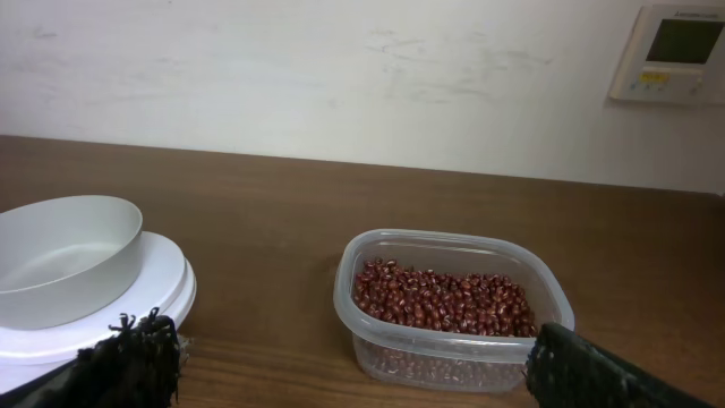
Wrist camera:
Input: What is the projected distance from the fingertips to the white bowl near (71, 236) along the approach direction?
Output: roughly 20.1 centimeters
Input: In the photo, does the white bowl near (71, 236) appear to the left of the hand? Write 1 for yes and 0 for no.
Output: 1
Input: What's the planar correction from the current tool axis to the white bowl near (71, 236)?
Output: 25.0 centimeters left and 8.5 centimeters down
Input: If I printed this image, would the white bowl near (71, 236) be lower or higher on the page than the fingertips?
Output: higher
